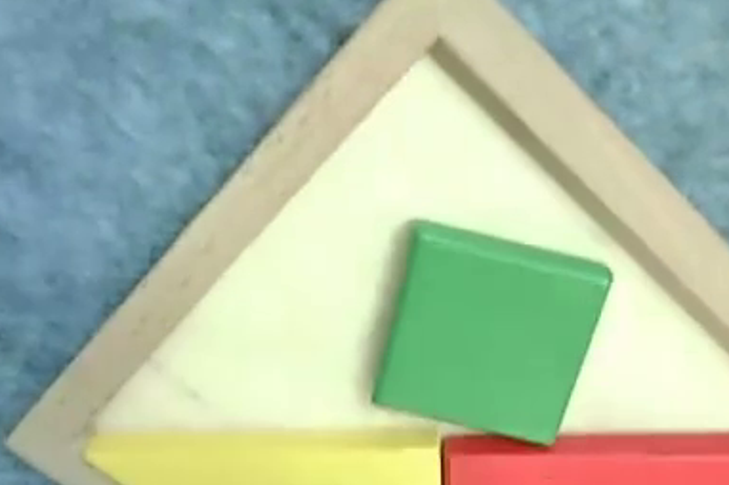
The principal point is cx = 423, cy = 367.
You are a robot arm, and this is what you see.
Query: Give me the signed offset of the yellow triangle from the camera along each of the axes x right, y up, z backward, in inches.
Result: (-0.9, -0.9, -6.5)
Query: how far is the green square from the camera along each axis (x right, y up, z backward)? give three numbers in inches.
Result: (0.4, 0.3, -5.9)
